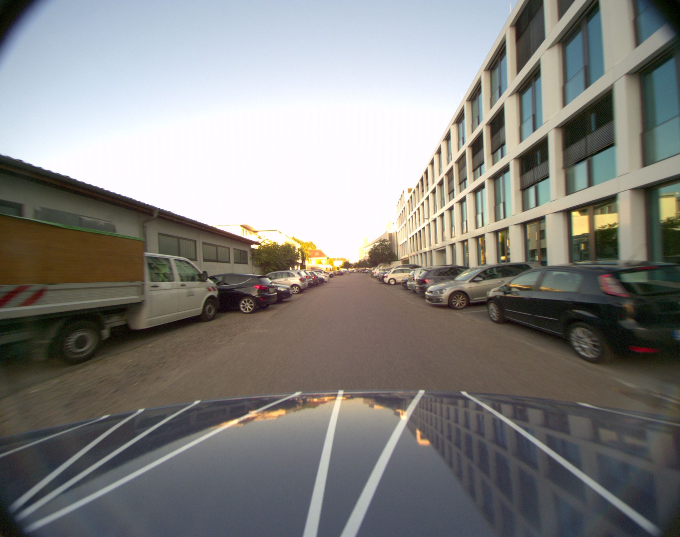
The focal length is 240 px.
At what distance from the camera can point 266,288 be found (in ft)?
29.2

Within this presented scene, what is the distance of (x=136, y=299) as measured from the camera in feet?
15.3

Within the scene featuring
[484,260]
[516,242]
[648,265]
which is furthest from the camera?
[484,260]

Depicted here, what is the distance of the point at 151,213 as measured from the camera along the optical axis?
8456 mm

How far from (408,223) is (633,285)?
42991 mm

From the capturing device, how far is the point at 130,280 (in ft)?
15.1

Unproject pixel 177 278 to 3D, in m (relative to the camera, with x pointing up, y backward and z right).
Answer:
(-0.17, -5.87, -4.03)

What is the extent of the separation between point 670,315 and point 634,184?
6453mm

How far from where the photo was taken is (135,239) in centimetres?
834

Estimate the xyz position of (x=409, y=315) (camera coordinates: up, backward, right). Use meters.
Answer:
(-1.52, -8.25, 2.34)

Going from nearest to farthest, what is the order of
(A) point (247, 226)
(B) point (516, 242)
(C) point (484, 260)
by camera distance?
1. (B) point (516, 242)
2. (C) point (484, 260)
3. (A) point (247, 226)

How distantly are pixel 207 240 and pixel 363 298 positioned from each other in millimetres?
8964

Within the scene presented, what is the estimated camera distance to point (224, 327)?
23.0ft

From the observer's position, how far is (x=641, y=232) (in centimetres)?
699

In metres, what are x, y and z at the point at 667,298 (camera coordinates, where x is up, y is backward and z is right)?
(-0.37, -3.24, 4.42)

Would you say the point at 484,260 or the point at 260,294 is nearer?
the point at 260,294

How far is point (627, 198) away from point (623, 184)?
17.6 inches

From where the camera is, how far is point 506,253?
1410 cm

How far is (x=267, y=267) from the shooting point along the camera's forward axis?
20.4 m

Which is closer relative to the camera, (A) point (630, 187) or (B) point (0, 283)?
(B) point (0, 283)

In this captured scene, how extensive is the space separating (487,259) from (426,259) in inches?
722

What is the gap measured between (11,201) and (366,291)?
1520 cm
